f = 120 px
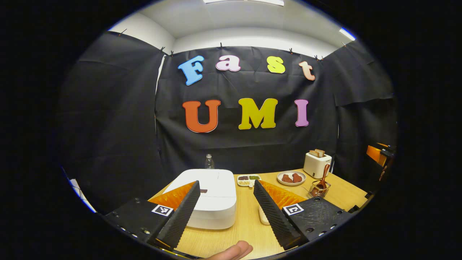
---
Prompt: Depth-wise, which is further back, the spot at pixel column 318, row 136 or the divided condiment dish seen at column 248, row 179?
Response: The spot at pixel column 318, row 136

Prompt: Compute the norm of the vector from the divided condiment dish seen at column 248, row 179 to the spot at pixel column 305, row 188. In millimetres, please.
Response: About 368 millimetres

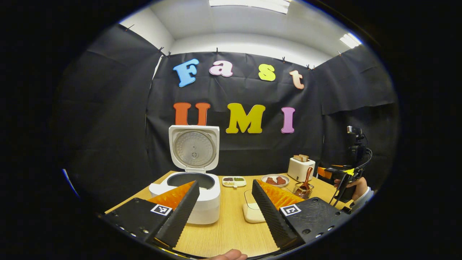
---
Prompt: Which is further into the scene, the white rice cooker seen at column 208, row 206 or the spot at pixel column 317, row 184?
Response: The spot at pixel column 317, row 184

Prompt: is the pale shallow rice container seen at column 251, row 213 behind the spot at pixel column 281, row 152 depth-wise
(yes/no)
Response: No

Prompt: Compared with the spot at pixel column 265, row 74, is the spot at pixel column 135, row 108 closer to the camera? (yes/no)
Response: Yes

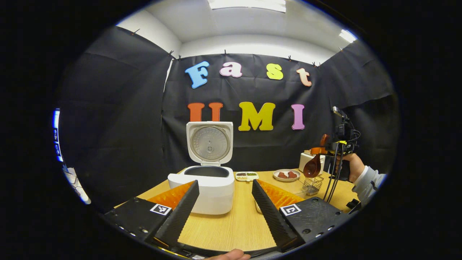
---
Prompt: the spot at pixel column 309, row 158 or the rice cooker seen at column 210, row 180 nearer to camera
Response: The rice cooker seen at column 210, row 180

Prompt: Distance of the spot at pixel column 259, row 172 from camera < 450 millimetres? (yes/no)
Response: No

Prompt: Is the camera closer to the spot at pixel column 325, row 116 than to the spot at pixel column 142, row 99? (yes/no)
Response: No

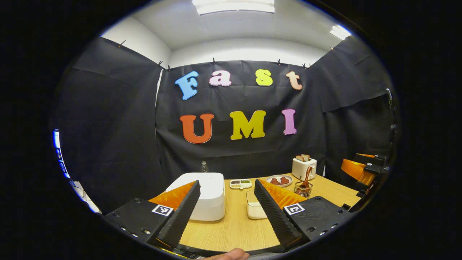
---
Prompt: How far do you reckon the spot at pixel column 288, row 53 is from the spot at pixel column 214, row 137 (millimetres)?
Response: About 1605 millimetres

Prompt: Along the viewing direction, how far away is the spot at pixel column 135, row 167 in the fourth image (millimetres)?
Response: About 674 millimetres

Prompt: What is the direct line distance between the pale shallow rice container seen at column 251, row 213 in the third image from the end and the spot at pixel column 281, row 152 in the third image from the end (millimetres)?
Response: About 793 millimetres

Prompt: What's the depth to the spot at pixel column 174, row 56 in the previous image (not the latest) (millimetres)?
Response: About 955 millimetres

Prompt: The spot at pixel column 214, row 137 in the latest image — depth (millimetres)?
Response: About 1032 millimetres

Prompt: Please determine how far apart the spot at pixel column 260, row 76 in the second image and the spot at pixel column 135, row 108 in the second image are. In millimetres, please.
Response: About 1171 millimetres

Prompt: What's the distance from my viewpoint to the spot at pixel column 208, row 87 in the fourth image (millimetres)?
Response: About 1039 millimetres

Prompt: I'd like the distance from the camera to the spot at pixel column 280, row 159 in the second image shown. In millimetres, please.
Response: About 999 millimetres

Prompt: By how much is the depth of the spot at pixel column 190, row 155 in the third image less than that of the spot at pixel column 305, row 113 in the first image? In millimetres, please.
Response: 334 millimetres

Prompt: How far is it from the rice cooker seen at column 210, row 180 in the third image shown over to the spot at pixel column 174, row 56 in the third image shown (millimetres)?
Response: About 1470 millimetres

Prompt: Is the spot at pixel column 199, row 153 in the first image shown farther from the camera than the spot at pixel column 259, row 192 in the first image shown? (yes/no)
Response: Yes

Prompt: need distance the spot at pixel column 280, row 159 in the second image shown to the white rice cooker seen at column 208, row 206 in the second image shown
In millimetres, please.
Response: About 924 millimetres

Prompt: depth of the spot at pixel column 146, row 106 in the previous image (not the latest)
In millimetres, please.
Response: About 770 millimetres

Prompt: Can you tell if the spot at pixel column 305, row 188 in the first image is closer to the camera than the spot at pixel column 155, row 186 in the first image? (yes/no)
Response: Yes

